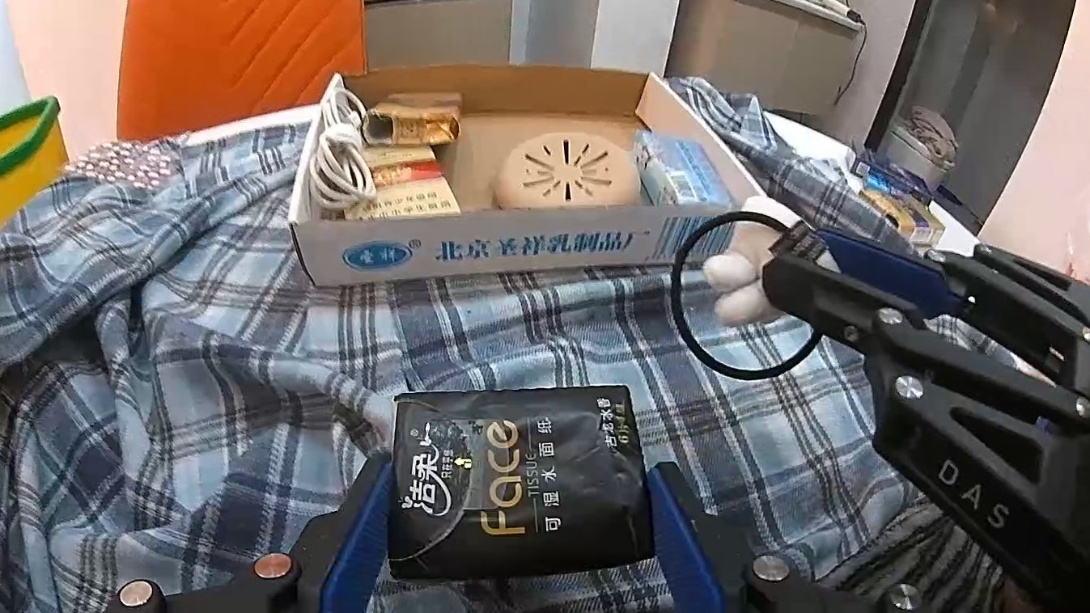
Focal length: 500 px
Which horizontal direction does the cloth seen at x=120, y=386 take toward the cardboard box seen at x=511, y=105 in this image, right or left?
Right
The black tissue pack stays put; if you carried the cloth seen at x=120, y=386 there, would you move it right or left across the image?
Right
As seen in the frame, should the cloth seen at x=120, y=386 be carried up or down to reach the black tissue pack?
Down
Camera-relative depth: does the black tissue pack move closer or farther to get to the cardboard box seen at x=511, y=105?
Farther
